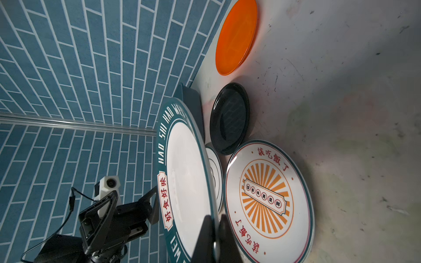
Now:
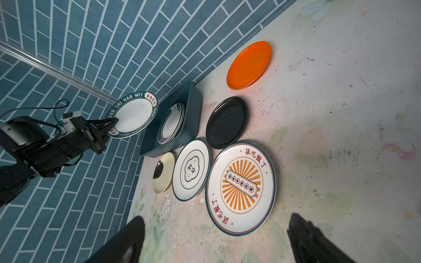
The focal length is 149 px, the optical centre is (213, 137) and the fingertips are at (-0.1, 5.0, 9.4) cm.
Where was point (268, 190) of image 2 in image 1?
[300, 204]
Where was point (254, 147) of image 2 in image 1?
[267, 145]
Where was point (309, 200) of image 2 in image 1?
[377, 218]
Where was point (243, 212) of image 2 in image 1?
[276, 237]
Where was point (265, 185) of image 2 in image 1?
[295, 197]
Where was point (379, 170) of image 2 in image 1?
out of view
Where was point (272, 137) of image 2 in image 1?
[289, 124]
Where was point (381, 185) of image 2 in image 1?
out of view
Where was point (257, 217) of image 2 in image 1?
[296, 244]
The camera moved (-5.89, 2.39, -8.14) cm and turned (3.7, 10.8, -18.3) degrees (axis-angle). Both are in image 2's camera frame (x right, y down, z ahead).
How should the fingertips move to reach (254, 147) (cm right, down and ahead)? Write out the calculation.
Same point in image 1: (267, 145)
Lens distortion: small
Without the rotation = (267, 145) rotated by (-3.7, -10.8, 18.3) degrees = (231, 166)
Disparity in x = 231 - 254 = -23 px
Pixels from centre = 231 - 213 = 18 px
Depth = (focal length * move right - pixels from centre * move ahead) / disparity = (149 * (-5.89) - 18 * (-8.14)) / (-23) = (-877.61 - (-146.52)) / (-23) = -731.09 / (-23) = 31.8 cm
Right of the camera = (x - centre x) * depth / focal length = (254 - 213) * 31.8 / 149 = 8.8 cm
Down from the camera = (y - centre y) * depth / focal length = (147 - 137) * 31.8 / 149 = 2.1 cm
From the fingertips = (right, down, depth) - fingertips = (8.8, 2.1, 31.8) - (-0.1, 5.0, 9.4) = (8.9, -2.9, 22.4) cm
Between the fingers? no
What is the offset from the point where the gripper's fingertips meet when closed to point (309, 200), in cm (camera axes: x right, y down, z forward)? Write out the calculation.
Same point in image 1: (377, 218)
Lens distortion: small
Without the rotation = (377, 218) rotated by (-3.7, -10.8, 18.3) degrees = (301, 256)
Disparity in y = 256 - 200 = 56 px
Pixels from centre = 256 - 137 = 119 px
Depth = (focal length * move down - pixels from centre * move ahead) / disparity = (149 * 2.39 - 119 * (-8.14)) / 56 = (356.11 - (-968.66)) / 56 = 1324.77 / 56 = 23.7 cm
Right of the camera ≈ 15.3 cm
Down from the camera ≈ 9.4 cm
From the fingertips = (right, down, depth) - fingertips = (15.3, 9.4, 23.7) - (-0.1, 5.0, 9.4) = (15.4, 4.4, 14.3) cm
Between the fingers? no
